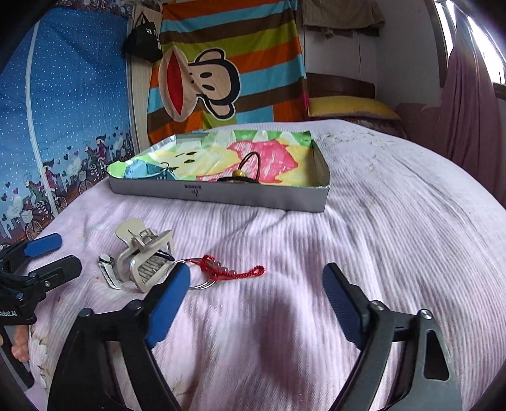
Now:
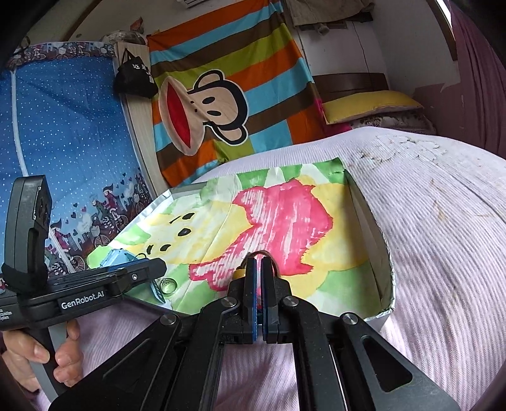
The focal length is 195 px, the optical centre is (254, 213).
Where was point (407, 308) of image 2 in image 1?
[341, 204]
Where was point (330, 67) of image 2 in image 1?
[325, 68]
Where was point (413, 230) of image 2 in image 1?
[351, 173]
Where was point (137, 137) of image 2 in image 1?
[133, 97]
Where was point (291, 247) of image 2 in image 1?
[268, 172]
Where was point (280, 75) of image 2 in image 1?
[276, 66]
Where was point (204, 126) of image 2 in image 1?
[197, 98]
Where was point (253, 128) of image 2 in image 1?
[241, 107]
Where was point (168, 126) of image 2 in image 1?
[163, 92]
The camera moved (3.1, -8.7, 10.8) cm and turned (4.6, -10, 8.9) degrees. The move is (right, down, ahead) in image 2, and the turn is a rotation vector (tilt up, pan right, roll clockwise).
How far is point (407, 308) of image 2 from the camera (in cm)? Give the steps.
In image 1: (341, 204)
Lens distortion: too large to triangulate
Estimated depth ≈ 10.0 cm
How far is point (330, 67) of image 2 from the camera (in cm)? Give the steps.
In image 1: (325, 68)
Lens distortion: too large to triangulate
Estimated depth ≈ 115.5 cm
